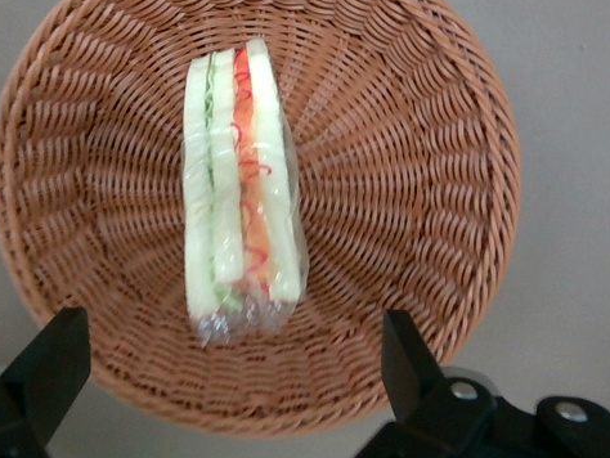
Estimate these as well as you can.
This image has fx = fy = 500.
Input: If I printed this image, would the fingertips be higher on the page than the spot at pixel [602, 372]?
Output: Yes.
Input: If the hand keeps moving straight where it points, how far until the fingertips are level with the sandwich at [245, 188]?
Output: Looks like 67 mm.
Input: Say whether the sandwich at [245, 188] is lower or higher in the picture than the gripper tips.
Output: The sandwich at [245, 188] is higher in the picture.
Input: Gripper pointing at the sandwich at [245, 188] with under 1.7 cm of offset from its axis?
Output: No
